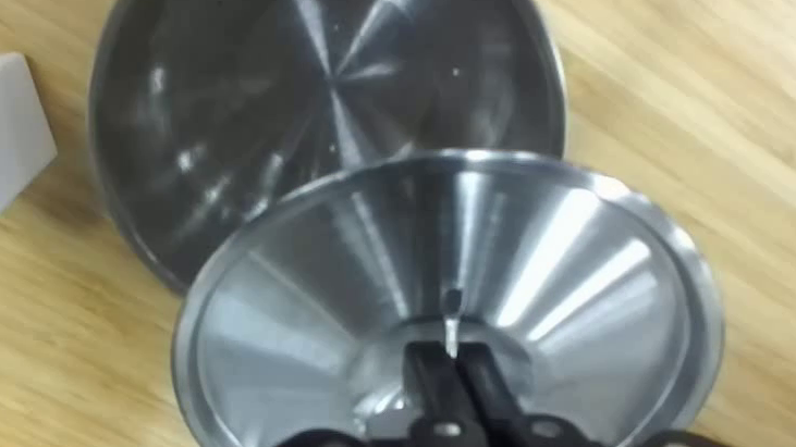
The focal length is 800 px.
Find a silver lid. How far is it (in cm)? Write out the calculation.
Pixel: (291, 330)
Edge pixels: (180, 319), (716, 291)
Size in the image = √((716 − 180)² + (319 − 291)²) = 537 px
Real size ≈ 11.3 cm
Distance = focal length × real size / size in the image = 800 × 11.3 / 537 = 16.8 cm
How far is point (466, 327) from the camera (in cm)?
16.6
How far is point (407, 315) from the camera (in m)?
0.169
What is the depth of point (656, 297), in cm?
16.6
